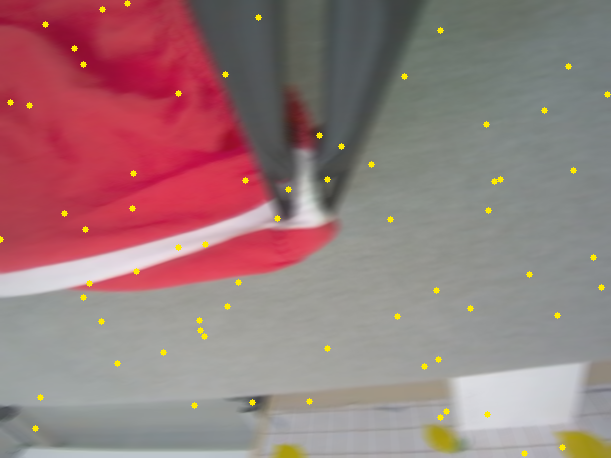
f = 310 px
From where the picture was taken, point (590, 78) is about 13.5 centimeters away.
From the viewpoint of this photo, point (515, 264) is 18.1 centimeters away.
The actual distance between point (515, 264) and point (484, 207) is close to 4.6 centimeters.
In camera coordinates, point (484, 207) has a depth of 16.8 centimeters.
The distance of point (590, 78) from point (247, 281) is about 21.7 centimeters.
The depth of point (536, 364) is 22.1 centimeters.
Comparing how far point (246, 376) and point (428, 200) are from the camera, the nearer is point (428, 200).
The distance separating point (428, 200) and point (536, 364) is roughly 16.8 centimeters.
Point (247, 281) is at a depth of 21.6 centimeters.
